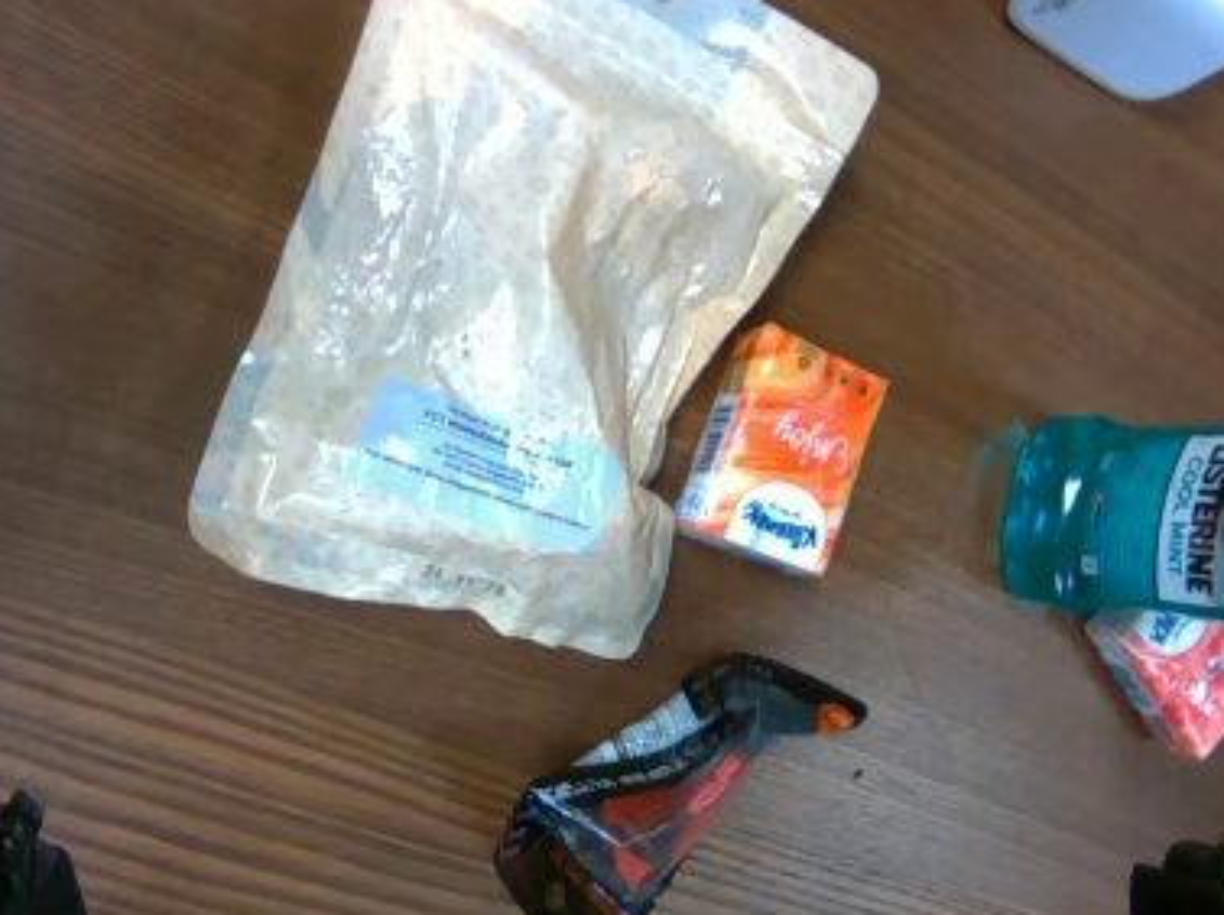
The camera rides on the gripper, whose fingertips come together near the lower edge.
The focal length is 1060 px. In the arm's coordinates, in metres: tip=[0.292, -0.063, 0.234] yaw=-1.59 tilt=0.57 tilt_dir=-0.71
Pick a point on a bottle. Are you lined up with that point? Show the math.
Bottle: at (1115, 511)
Where the gripper would land: (319, 616)
Gap right in the picture: about 0.267 m
Gap up in the picture: about 0.034 m
Picture right, in the arm's axes = (cos(yaw), sin(yaw)) = (cos(-1.59), sin(-1.59)) = (-0.019, -1.000)
Picture up, in the arm's axes = (-sin(yaw), cos(yaw)) = (1.000, -0.019)
Move = gap right * picture right + gap up * picture up = 0.267 * (-0.019, -1.000) + 0.034 * (1.000, -0.019) = (0.029, -0.268) m
Target = tip + move = (0.292, -0.063) + (0.029, -0.268) = (0.321, -0.331) m
Length of the move = sqrt(0.029^2 + (-0.268)^2) = 0.270 m
Lined up (within 0.02 m)? 0.270 >= 0.02, so no
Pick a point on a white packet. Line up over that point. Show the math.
White packet: at (595, 128)
Where the gripper would land: (319, 616)
Gap right in the picture: about 0.079 m
Gap up in the picture: about 0.152 m
Picture right, in the arm's axes = (cos(yaw), sin(yaw)) = (cos(-1.59), sin(-1.59)) = (-0.019, -1.000)
Picture up, in the arm's axes = (-sin(yaw), cos(yaw)) = (1.000, -0.019)
Move = gap right * picture right + gap up * picture up = 0.079 * (-0.019, -1.000) + 0.152 * (1.000, -0.019) = (0.150, -0.082) m
Target = tip + move = (0.292, -0.063) + (0.150, -0.082) = (0.442, -0.145) m
Length of the move = sqrt(0.150^2 + (-0.082)^2) = 0.171 m
Lined up before the move (within 0.02 m)? 0.171 >= 0.02, so no
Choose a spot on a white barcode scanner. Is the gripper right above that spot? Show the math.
White barcode scanner: at (1150, 11)
Where the gripper would land: (319, 616)
Gap right in the picture: about 0.293 m
Gap up in the picture: about 0.220 m
Picture right, in the arm's axes = (cos(yaw), sin(yaw)) = (cos(-1.59), sin(-1.59)) = (-0.019, -1.000)
Picture up, in the arm's axes = (-sin(yaw), cos(yaw)) = (1.000, -0.019)
Move = gap right * picture right + gap up * picture up = 0.293 * (-0.019, -1.000) + 0.220 * (1.000, -0.019) = (0.214, -0.297) m
Target = tip + move = (0.292, -0.063) + (0.214, -0.297) = (0.506, -0.360) m
Length of the move = sqrt(0.214^2 + (-0.297)^2) = 0.366 m
Lined up (within 0.02 m)? 0.366 >= 0.02, so no
